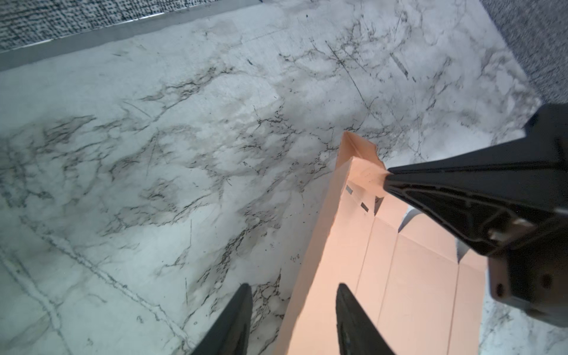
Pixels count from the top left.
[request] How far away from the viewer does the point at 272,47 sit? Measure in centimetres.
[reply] Its depth is about 24 centimetres.
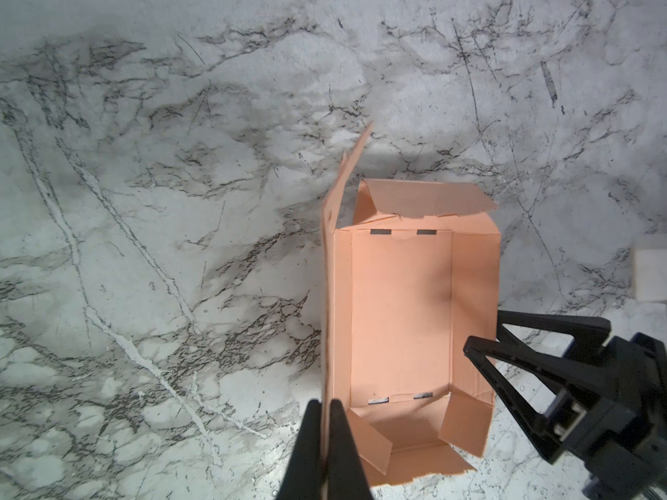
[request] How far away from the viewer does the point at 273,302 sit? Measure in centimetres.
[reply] Its depth is about 23 centimetres.
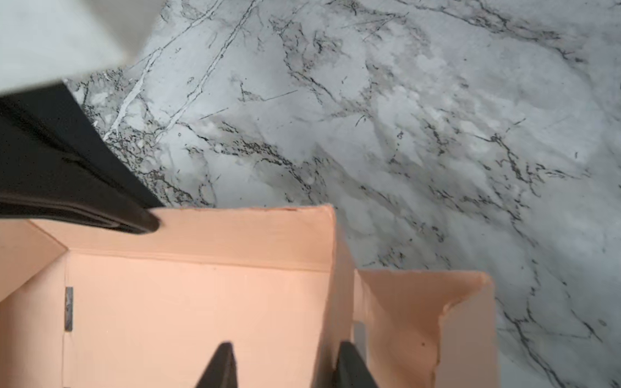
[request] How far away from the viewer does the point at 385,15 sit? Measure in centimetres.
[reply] Its depth is about 26 centimetres.
